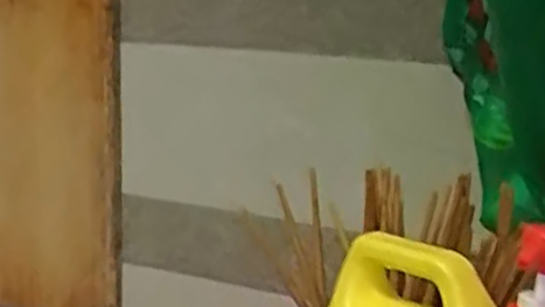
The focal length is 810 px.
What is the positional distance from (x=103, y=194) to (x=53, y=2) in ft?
0.854

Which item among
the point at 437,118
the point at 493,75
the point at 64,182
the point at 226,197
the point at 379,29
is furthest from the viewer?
the point at 64,182

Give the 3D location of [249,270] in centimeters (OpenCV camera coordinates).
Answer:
(-2.8, 14.0, 97.3)

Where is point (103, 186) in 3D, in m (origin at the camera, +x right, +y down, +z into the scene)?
(-0.226, 0.044, 1.093)

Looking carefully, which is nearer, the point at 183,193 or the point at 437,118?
the point at 437,118

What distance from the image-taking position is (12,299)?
3.895 ft

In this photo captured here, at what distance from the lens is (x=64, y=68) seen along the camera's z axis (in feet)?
3.579

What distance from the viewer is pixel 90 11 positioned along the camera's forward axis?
1.057 meters

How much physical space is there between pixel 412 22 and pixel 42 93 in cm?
53.6

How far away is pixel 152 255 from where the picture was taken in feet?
3.445

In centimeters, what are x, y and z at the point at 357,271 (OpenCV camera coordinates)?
(4.9, 6.8, 46.6)

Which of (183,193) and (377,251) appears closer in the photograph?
(377,251)

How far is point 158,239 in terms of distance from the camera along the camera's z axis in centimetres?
104.9

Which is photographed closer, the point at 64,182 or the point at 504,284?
the point at 504,284

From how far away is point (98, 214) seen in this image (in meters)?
1.102

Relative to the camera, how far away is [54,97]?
1.109 metres

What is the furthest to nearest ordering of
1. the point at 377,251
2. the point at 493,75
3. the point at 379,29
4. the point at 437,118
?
the point at 379,29 > the point at 437,118 > the point at 493,75 > the point at 377,251

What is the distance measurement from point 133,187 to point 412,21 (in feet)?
1.446

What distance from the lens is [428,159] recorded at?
0.796 m

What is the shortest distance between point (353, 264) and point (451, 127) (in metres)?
0.328

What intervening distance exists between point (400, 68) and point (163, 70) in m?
0.363

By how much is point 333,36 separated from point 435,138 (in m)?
0.214

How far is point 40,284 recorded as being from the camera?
3.809ft
